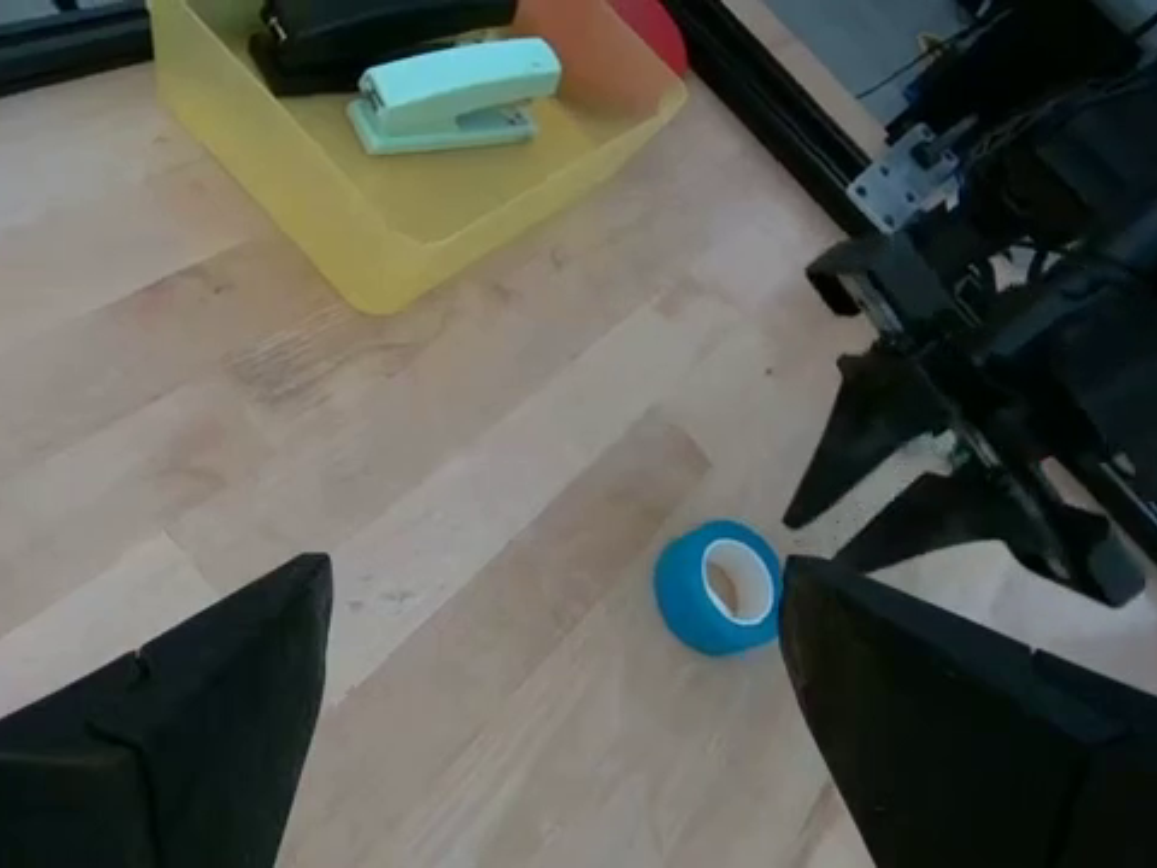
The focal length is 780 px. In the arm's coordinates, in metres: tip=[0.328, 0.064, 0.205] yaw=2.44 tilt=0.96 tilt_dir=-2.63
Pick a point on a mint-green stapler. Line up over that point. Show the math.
Mint-green stapler: at (447, 97)
Spot straight below the gripper: (242, 767)
Offset right in the image ≈ 0.049 m
Offset up in the image ≈ 0.333 m
Image right, in the arm's axes = (cos(yaw), sin(yaw)) = (cos(2.44), sin(2.44)) = (-0.764, 0.645)
Image up, in the arm's axes = (-sin(yaw), cos(yaw)) = (-0.645, -0.764)
Move = offset right · image right + offset up · image up = 0.049 · (-0.764, 0.645) + 0.333 · (-0.645, -0.764) = (-0.252, -0.223) m
Target = tip + move = (0.328, 0.064) + (-0.252, -0.223) = (0.076, -0.159) m
Distance to move = √((-0.252)² + (-0.223)²) = 0.337 m
Lined up already (within 0.02 m)? 0.337 ≥ 0.02, so no
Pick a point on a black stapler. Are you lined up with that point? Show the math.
Black stapler: at (329, 37)
Spot straight below the gripper: (242, 767)
Offset right in the image ≈ -0.018 m, ignoring height (the point only appears right of the landing spot because of the viewpoint)
Offset up in the image ≈ 0.344 m
Image right, in the arm's axes = (cos(yaw), sin(yaw)) = (cos(2.44), sin(2.44)) = (-0.764, 0.645)
Image up, in the arm's axes = (-sin(yaw), cos(yaw)) = (-0.645, -0.764)
Move = offset right · image right + offset up · image up = -0.018 · (-0.764, 0.645) + 0.344 · (-0.645, -0.764) = (-0.208, -0.274) m
Target = tip + move = (0.328, 0.064) + (-0.208, -0.274) = (0.120, -0.210) m
Distance to move = √((-0.208)² + (-0.274)²) = 0.344 m
Lined up (within 0.02 m)? 0.344 ≥ 0.02, so no
